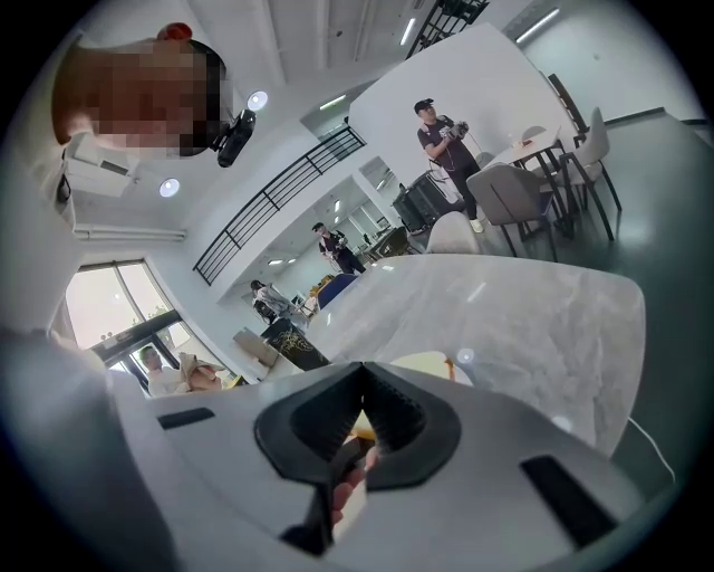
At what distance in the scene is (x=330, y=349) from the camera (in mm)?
529

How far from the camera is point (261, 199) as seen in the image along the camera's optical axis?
3.656 m

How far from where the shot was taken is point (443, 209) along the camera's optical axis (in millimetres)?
2851

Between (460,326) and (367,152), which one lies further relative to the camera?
(367,152)

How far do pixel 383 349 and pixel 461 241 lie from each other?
46.6cm

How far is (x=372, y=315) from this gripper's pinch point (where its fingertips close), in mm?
420

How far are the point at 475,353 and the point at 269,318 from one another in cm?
264.8

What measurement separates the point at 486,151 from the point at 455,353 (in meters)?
2.978

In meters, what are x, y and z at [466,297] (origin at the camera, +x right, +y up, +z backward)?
(0.201, -0.028, -0.293)

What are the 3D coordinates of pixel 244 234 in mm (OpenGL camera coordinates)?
(-3017, 1264, -3731)

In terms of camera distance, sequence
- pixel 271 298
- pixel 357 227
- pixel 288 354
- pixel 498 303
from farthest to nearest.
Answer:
1. pixel 357 227
2. pixel 271 298
3. pixel 288 354
4. pixel 498 303

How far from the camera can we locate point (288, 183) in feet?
12.191

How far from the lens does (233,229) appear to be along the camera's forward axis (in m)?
3.647

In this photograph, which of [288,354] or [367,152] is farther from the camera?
[367,152]

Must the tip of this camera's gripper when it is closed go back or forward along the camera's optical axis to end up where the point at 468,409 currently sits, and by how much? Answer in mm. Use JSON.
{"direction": "back", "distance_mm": 56}

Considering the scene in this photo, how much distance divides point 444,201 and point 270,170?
165.02 inches

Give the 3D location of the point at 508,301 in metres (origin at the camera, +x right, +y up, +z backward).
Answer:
(0.231, -0.028, -0.218)

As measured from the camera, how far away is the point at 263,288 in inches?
90.31

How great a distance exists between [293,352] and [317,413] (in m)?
0.347

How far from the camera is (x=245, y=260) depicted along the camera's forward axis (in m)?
3.865

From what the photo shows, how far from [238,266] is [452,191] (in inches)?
208.11

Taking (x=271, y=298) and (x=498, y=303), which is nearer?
(x=498, y=303)

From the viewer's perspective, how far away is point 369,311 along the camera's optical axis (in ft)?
1.837

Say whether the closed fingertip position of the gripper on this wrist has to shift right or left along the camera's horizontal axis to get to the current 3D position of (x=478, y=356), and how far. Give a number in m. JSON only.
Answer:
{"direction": "right", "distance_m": 0.162}

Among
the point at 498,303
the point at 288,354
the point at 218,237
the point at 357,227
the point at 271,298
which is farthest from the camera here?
the point at 357,227

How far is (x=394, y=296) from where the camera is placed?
1.708ft

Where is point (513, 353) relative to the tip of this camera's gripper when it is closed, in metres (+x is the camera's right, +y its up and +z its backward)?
(0.192, -0.033, -0.049)
